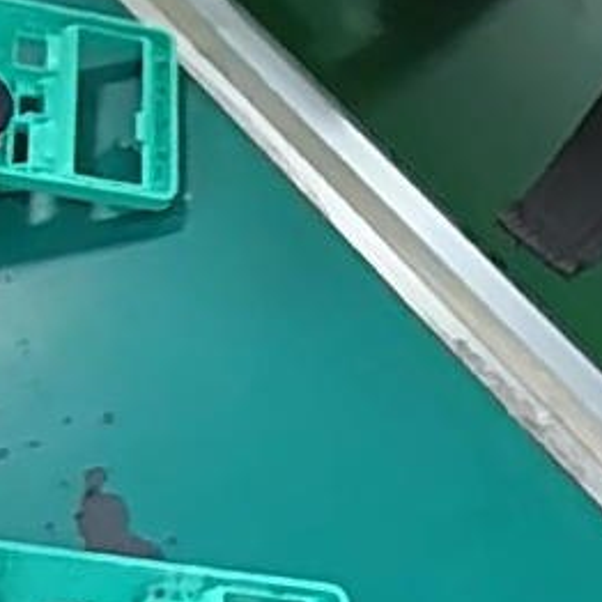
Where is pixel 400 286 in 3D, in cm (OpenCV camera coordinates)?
(3.5, -0.5, 46.7)

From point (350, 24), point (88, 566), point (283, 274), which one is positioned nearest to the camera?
point (88, 566)

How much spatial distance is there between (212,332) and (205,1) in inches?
6.29

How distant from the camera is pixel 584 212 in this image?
308mm

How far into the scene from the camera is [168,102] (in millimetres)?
493

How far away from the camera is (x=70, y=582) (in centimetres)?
37.1

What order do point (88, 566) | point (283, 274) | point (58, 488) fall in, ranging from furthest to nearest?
point (283, 274) > point (58, 488) > point (88, 566)

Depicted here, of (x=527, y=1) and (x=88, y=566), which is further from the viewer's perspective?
(x=527, y=1)

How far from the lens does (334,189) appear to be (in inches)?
19.24

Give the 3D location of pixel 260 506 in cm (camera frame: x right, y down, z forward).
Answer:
(-1.3, 6.8, 41.9)

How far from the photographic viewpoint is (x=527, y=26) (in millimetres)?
551

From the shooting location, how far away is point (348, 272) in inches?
18.35

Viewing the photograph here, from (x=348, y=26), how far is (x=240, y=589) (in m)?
0.26

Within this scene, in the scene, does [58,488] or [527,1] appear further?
[527,1]

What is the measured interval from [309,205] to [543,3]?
150 millimetres

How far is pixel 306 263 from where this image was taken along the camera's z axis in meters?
0.46

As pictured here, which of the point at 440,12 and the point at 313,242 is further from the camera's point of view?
the point at 440,12

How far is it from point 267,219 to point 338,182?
0.03m

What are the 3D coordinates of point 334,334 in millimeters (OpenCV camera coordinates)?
(11, 12, 451)

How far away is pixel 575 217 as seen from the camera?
31.0 centimetres

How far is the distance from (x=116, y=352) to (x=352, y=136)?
12.9 centimetres

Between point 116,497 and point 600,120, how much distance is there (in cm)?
20.1

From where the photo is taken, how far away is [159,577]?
1.227 feet
